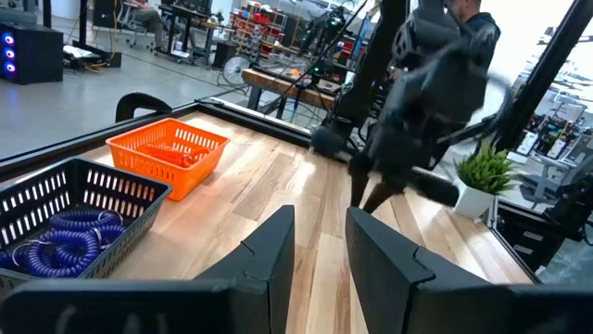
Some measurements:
[request] Can you tell me which is farther away, the surface at x=325, y=160 or the surface at x=211, y=41? Reply in plain English.
[reply] Looks like the surface at x=211, y=41.
[request] Checking: how far is the surface at x=215, y=117 from my camera right now in millimetres? Reply in plain English.
[reply] Approximately 779mm.
[request] Could you check if the surface at x=129, y=278 is closer to the camera than 600mm?
[reply] yes
[request] How far is the surface at x=113, y=91 from the surface at x=325, y=160 in millimetres? Reply in plain English.
[reply] Roughly 3084mm.
